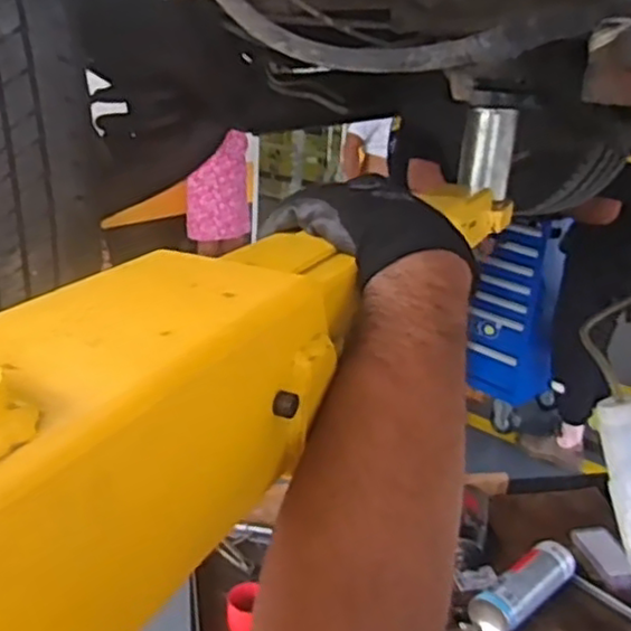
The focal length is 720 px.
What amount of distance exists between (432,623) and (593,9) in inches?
19.67

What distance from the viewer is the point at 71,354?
10.00 inches

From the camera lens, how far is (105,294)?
31.7cm

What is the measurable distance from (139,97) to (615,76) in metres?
0.66

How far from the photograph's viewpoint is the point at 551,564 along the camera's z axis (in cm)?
112.5

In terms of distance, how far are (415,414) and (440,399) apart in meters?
0.02

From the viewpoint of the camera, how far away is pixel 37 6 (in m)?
0.64

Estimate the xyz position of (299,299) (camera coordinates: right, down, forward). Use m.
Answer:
(-0.008, -0.007, 0.350)

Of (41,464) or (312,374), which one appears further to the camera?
(312,374)

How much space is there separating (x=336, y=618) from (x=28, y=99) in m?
0.55

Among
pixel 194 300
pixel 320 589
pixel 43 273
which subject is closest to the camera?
pixel 320 589

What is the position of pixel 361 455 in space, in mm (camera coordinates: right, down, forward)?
(21, 64, 326)

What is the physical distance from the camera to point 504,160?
0.89m

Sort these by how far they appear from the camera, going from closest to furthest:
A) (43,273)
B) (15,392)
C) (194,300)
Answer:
(15,392)
(194,300)
(43,273)

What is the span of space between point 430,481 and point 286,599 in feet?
0.28

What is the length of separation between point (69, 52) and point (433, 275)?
43.9cm

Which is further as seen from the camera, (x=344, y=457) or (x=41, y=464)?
(x=344, y=457)

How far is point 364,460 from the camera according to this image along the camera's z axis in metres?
0.32

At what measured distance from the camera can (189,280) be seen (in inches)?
13.42

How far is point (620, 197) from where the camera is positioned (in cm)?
267.6

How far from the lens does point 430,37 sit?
80.6 centimetres

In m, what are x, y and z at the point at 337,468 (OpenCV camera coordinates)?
(0.010, 0.070, 0.328)
